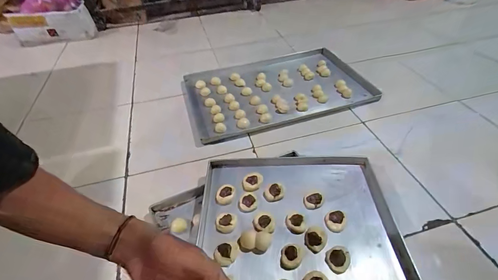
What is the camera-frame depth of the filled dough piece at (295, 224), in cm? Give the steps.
Edges: (295, 213), (295, 234)
Physical span parallel to the image plane ≈ 4.9 cm
Span in pixels = 234 − 213 = 21 px
Focal length ≈ 250 px
Distance = focal length × physical span / span in pixels = 250 × 4.9 / 21 = 58.3 cm
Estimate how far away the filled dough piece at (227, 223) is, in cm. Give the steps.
Edges: (215, 223), (236, 223)
Physical span parallel to the image plane ≈ 4.9 cm
Span in pixels = 236 − 215 = 21 px
Distance = focal length × physical span / span in pixels = 250 × 4.9 / 21 = 58.3 cm
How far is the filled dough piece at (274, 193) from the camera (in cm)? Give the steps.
Edges: (263, 192), (284, 193)
Physical span parallel to the image plane ≈ 5.3 cm
Span in pixels = √((284 − 263)² + (193 − 192)²) = 21 px
Distance = focal length × physical span / span in pixels = 250 × 5.3 / 21 = 63.1 cm
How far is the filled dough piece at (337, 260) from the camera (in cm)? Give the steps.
Edges: (337, 246), (337, 274)
Physical span parallel to the image plane ≈ 5.9 cm
Span in pixels = 274 − 246 = 28 px
Distance = focal length × physical span / span in pixels = 250 × 5.9 / 28 = 52.7 cm
